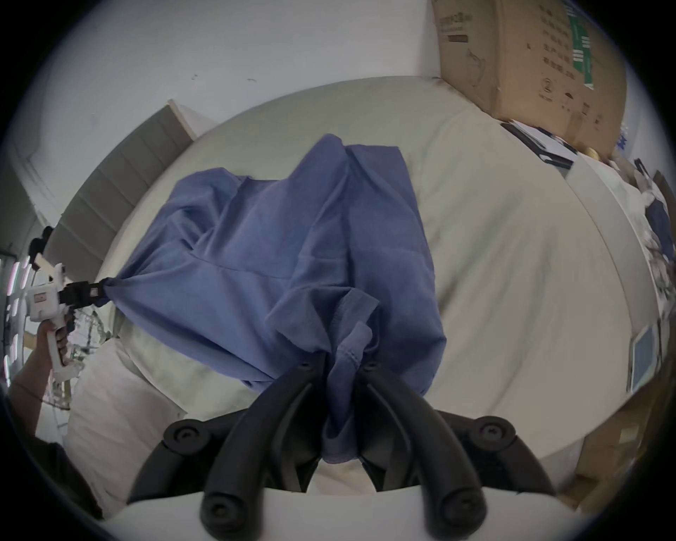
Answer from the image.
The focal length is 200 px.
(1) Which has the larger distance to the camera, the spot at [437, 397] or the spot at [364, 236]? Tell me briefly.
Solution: Probably the spot at [364, 236].
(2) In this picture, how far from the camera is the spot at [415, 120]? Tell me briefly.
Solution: Depth: 29.8 cm.
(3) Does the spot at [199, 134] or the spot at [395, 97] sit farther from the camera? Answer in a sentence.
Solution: I think the spot at [199, 134].
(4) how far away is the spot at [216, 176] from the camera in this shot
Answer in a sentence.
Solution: Its depth is about 26.6 cm.
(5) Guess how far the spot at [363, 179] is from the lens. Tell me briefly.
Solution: Maybe 20.1 cm.
